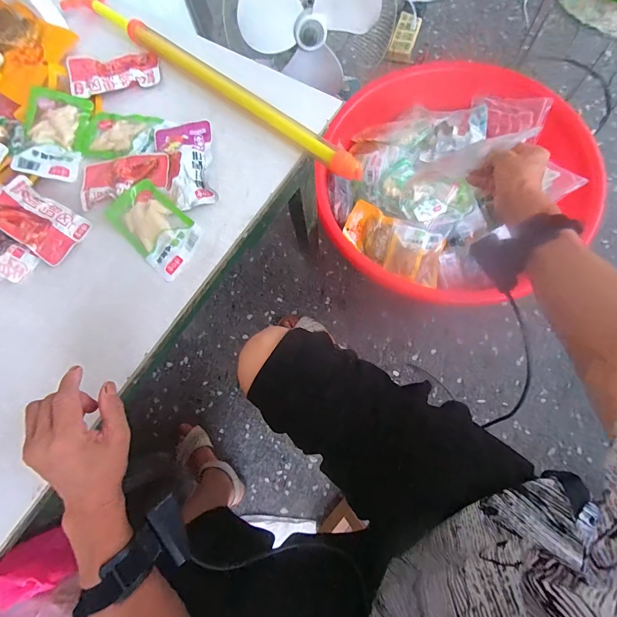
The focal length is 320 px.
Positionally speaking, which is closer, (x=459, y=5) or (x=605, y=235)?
(x=605, y=235)

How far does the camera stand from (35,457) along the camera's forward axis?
0.289 m

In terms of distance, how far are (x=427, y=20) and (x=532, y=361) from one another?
1148mm

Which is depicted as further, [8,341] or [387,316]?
[387,316]

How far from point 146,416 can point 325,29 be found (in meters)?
1.066

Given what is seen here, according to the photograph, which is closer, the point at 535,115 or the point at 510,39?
the point at 535,115

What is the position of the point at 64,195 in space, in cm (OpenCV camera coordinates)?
(-35.0, -16.2, 46.4)

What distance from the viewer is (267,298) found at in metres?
0.904

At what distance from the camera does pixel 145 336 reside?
1.325ft

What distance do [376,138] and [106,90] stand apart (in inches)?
23.59

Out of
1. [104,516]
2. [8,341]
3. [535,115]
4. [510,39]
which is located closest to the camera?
[104,516]

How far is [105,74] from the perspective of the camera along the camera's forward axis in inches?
19.81

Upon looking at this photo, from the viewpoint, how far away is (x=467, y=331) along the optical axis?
2.745 ft

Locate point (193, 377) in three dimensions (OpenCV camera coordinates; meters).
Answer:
(-0.307, 0.185, 0.865)

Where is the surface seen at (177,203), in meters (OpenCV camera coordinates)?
(-0.178, -0.142, 0.440)

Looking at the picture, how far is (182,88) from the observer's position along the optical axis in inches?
20.02

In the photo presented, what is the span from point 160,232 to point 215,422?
0.557 m

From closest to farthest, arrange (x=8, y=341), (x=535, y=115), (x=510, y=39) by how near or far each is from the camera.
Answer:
(x=8, y=341)
(x=535, y=115)
(x=510, y=39)

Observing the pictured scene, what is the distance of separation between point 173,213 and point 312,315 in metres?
0.498

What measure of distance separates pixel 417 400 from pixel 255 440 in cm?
50.6

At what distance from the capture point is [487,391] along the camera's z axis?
78.5 centimetres

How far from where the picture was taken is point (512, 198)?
0.387m

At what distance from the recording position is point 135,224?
43.8 centimetres
